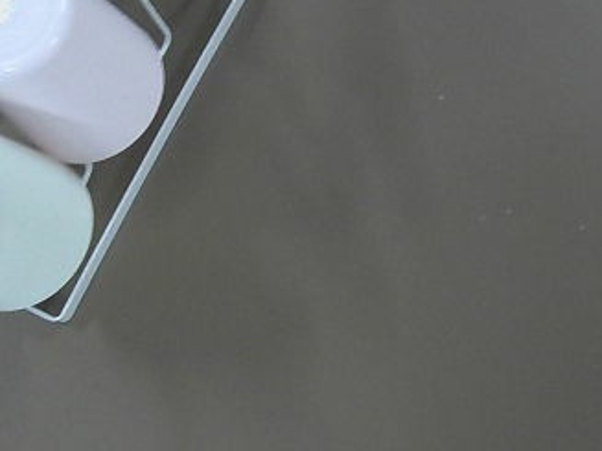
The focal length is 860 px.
Measured from the camera, point (380, 391) is 47 cm away.
Taking depth into account, point (496, 422) and point (380, 391) are 6 cm apart.
Straight-line distance, point (271, 105) to point (387, 2): 9 cm.
The camera is separated from point (387, 2) by 51 cm.
Along the camera's viewing axis, point (231, 275) is 48 cm out.
